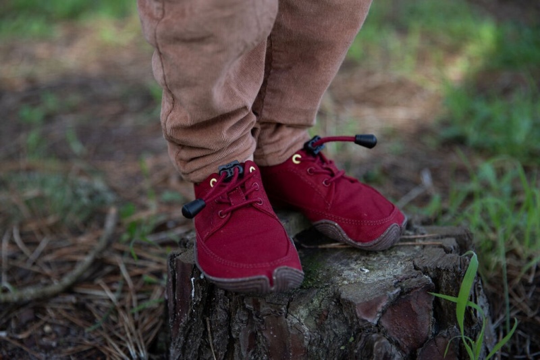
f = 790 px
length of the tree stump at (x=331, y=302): 26.4cm
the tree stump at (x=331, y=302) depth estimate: 65.9cm
